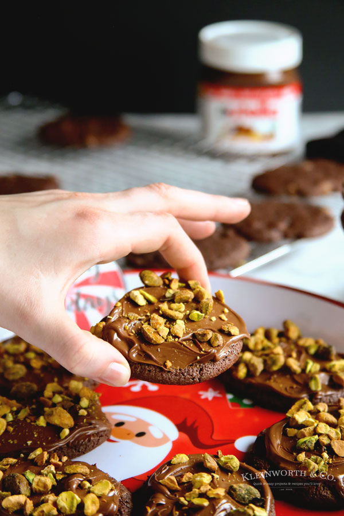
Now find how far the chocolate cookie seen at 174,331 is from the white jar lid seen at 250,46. Roughly 32.5 cm.
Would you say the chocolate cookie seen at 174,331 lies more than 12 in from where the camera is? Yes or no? Yes.
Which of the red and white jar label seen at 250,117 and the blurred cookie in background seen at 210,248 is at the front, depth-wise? The blurred cookie in background.
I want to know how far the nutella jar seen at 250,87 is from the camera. Roughly 72.6 cm.
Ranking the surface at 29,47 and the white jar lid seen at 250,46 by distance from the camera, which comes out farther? The surface at 29,47.
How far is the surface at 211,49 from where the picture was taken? Roughly 72.7 cm.
